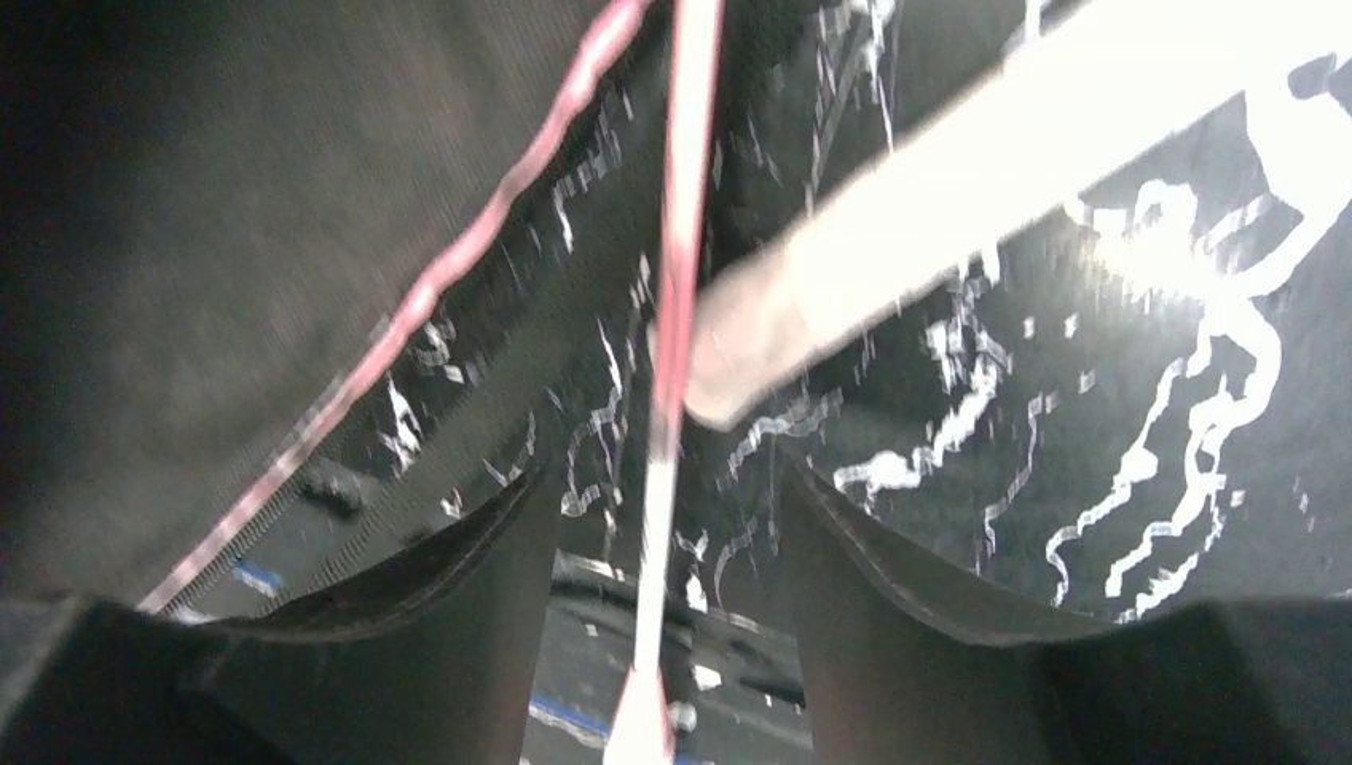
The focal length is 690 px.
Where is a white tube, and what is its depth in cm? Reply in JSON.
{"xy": [1142, 62], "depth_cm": 10.9}
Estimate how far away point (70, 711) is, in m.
0.034
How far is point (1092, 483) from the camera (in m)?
0.165
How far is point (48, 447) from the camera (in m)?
0.186
